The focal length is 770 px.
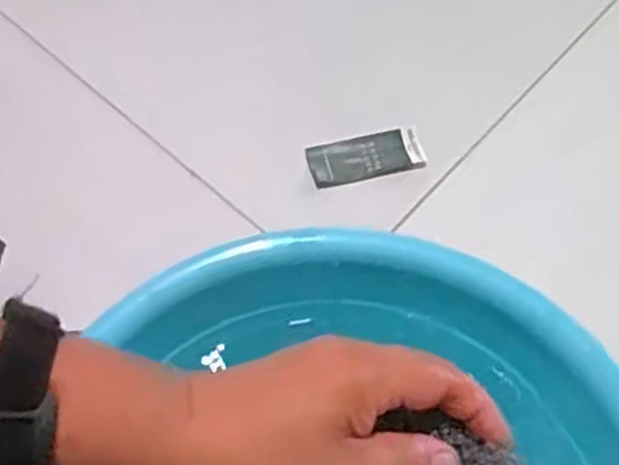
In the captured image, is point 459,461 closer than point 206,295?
Yes

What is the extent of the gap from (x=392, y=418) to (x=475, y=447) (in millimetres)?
38

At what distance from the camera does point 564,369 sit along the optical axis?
20.90 inches

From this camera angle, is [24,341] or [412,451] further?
[412,451]

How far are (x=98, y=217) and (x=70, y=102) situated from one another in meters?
0.28

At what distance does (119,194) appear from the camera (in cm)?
172.8

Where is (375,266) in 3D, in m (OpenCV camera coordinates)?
(0.049, 0.025, 0.572)

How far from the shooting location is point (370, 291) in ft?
1.88

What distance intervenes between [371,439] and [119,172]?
1.47 m

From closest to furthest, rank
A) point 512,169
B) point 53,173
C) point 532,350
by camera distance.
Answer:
point 532,350, point 512,169, point 53,173

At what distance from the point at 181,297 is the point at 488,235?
37.9 centimetres

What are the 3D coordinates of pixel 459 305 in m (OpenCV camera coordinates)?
(0.109, 0.053, 0.563)

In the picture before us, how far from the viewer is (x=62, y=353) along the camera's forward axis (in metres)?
0.29

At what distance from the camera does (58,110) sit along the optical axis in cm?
162.1

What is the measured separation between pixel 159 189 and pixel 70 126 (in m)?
0.24

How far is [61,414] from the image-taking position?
0.28 meters

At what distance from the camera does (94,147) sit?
167.1 centimetres

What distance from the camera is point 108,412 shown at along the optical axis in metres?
0.28

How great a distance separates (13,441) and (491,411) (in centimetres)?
19.7

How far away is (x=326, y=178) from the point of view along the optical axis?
2.532 ft

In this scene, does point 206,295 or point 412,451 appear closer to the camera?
point 412,451

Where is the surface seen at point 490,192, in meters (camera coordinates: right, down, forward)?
(0.190, -0.042, 0.816)

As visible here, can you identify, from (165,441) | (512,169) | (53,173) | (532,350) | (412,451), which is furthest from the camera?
(53,173)
